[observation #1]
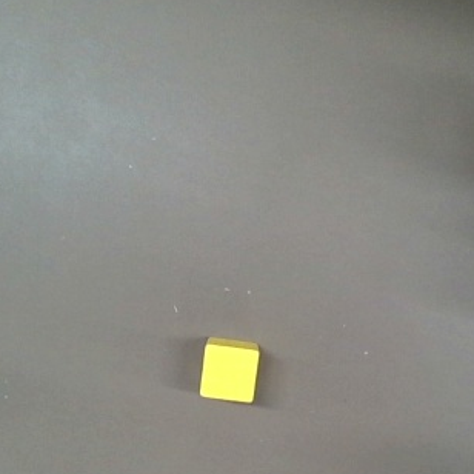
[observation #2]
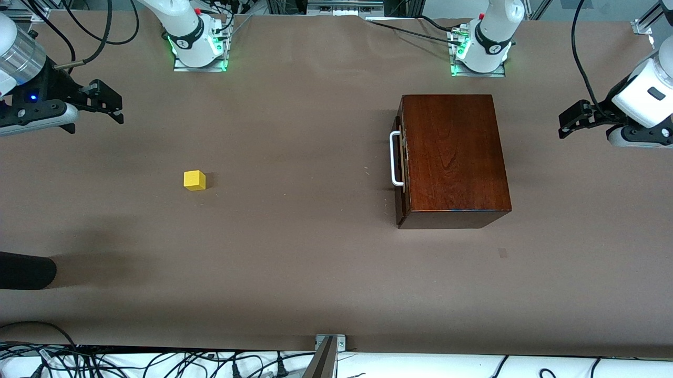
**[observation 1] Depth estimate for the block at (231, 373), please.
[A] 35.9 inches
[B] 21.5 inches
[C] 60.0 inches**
B

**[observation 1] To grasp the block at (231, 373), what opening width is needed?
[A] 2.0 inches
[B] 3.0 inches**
A

